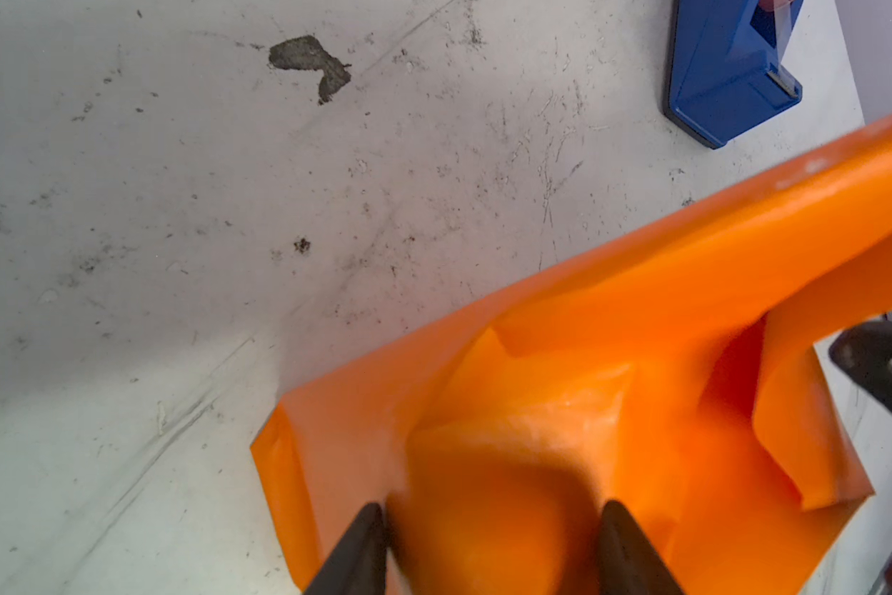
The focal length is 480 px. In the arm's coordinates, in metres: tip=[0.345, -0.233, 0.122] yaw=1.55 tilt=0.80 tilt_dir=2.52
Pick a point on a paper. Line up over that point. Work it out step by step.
Paper: at (638, 355)
Going straight down, the gripper lands at: (490, 537)
Error right in the image: about 0.024 m
Error up in the image: about 0.033 m
Image right, in the arm's axes = (cos(yaw), sin(yaw)) = (cos(1.55), sin(1.55)) = (0.021, 1.000)
Image up, in the arm's axes = (-sin(yaw), cos(yaw)) = (-1.000, 0.021)
Move = error right * image right + error up * image up = 0.024 * (0.021, 1.000) + 0.033 * (-1.000, 0.021) = (-0.032, 0.025) m
New position = tip + move = (0.345, -0.233) + (-0.032, 0.025) = (0.313, -0.208) m
Distance to move = sqrt((-0.032)^2 + 0.025^2) = 0.041 m
Lined up to begin with (within 0.02 m)? 0.041 >= 0.02, so no
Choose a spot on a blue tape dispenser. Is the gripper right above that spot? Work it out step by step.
Blue tape dispenser: at (738, 12)
Going straight down, the gripper lands at: (490, 537)
Error right in the image: about 0.221 m
Error up in the image: about 0.227 m
Image right, in the arm's axes = (cos(yaw), sin(yaw)) = (cos(1.55), sin(1.55)) = (0.021, 1.000)
Image up, in the arm's axes = (-sin(yaw), cos(yaw)) = (-1.000, 0.021)
Move = error right * image right + error up * image up = 0.221 * (0.021, 1.000) + 0.227 * (-1.000, 0.021) = (-0.222, 0.226) m
New position = tip + move = (0.345, -0.233) + (-0.222, 0.226) = (0.123, -0.007) m
Distance to move = sqrt((-0.222)^2 + 0.226^2) = 0.317 m
Lined up (within 0.02 m)? 0.317 >= 0.02, so no
